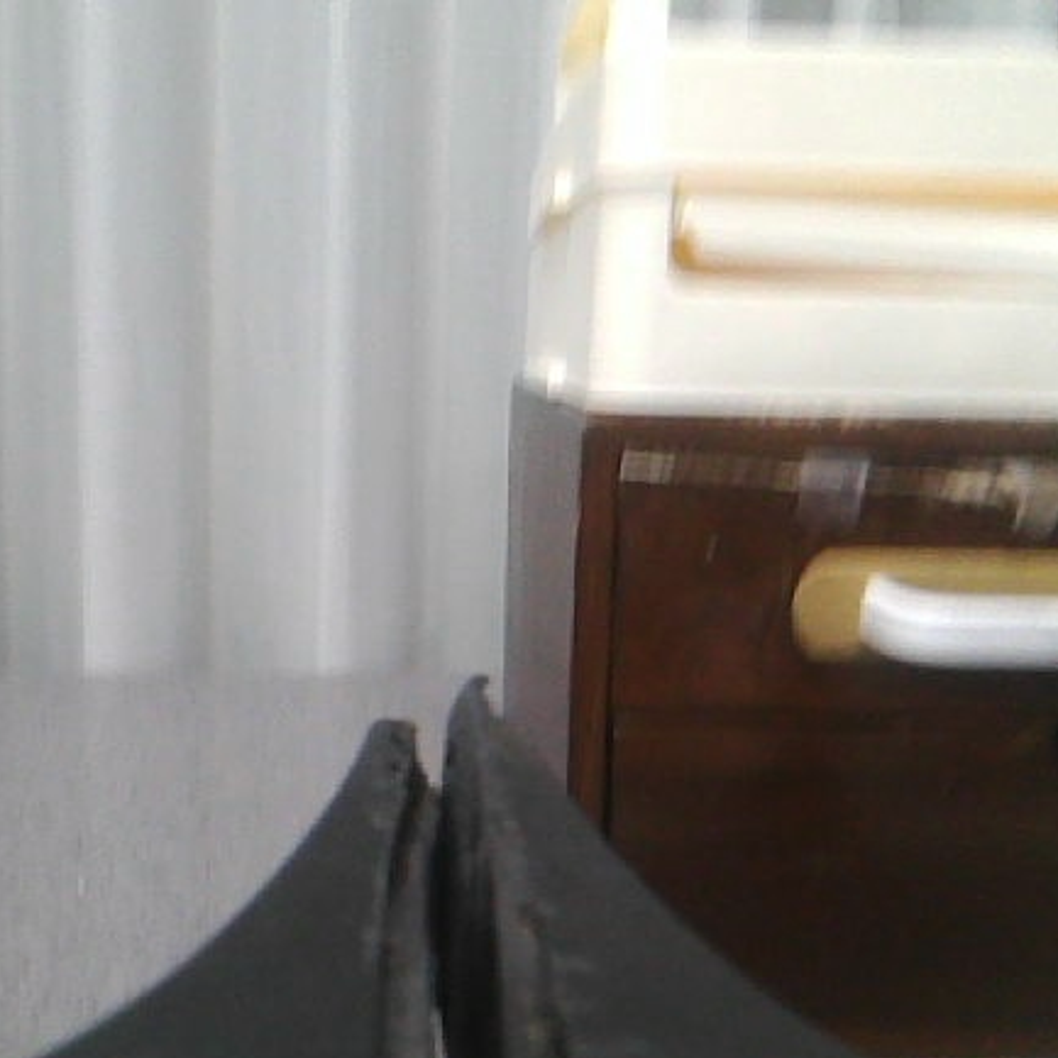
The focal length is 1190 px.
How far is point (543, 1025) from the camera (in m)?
0.070
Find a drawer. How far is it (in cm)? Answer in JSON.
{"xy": [951, 880], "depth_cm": 38.9}
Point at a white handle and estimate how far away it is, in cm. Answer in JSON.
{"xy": [934, 629], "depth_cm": 34.4}
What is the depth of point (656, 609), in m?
0.374
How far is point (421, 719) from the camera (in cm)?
74.2
